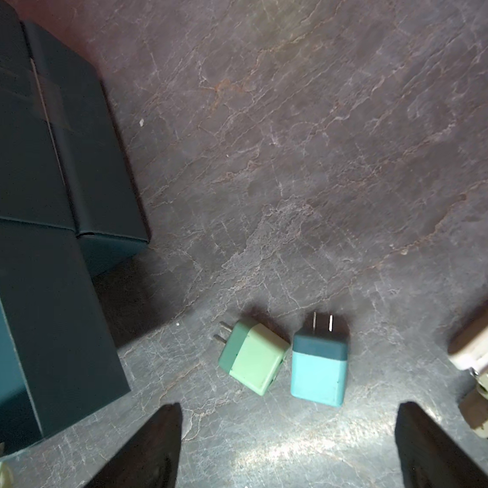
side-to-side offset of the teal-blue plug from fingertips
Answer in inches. About 1.0 inches to the right.
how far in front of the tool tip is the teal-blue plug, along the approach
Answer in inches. Still 4.0 inches.
